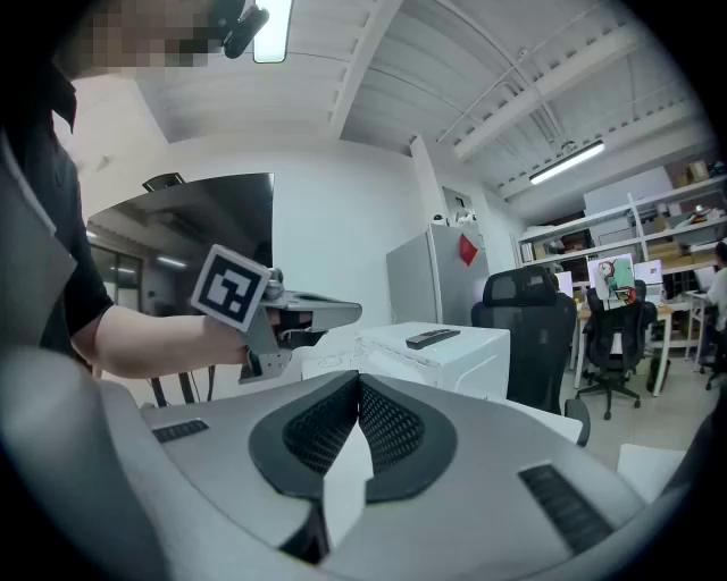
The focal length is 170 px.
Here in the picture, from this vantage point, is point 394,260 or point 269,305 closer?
point 269,305

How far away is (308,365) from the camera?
99.4 cm

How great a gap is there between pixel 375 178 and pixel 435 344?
157.2cm

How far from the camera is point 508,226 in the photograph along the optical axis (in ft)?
7.491

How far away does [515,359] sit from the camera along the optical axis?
61.9cm

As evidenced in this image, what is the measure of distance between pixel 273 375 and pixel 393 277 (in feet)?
3.876

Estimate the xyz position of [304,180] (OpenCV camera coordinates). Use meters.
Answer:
(-0.450, -0.871, 1.224)

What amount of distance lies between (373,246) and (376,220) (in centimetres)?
24.3

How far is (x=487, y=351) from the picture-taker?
0.331 meters

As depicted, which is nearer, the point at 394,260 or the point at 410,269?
the point at 410,269

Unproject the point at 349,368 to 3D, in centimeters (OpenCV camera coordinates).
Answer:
(-6.4, 45.7, 92.3)

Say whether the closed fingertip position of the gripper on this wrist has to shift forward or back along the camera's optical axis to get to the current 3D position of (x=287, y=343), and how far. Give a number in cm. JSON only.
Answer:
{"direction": "forward", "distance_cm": 8.5}

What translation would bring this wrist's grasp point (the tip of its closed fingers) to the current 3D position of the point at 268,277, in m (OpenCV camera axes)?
(-0.079, -0.063, 0.043)

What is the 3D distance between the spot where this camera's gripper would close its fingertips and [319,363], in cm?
104.4

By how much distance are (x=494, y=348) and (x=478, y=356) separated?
0.247 ft

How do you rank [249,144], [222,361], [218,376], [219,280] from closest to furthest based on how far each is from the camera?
[219,280]
[222,361]
[218,376]
[249,144]

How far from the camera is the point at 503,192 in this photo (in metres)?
2.304

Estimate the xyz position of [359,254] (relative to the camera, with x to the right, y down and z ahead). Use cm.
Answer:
(-0.9, -26.0, 131.6)

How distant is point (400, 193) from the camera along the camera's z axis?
4.968 ft

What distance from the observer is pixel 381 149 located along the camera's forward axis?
1.523m

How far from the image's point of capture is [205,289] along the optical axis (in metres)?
0.129

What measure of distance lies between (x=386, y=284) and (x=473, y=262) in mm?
658

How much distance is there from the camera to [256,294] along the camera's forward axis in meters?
0.145

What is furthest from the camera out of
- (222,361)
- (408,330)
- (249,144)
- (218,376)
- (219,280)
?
(249,144)

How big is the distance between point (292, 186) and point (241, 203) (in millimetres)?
778

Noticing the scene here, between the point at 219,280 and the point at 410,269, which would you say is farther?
the point at 410,269

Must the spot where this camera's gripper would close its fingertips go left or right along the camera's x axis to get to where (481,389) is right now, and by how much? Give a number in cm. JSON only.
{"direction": "right", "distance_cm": 28.3}
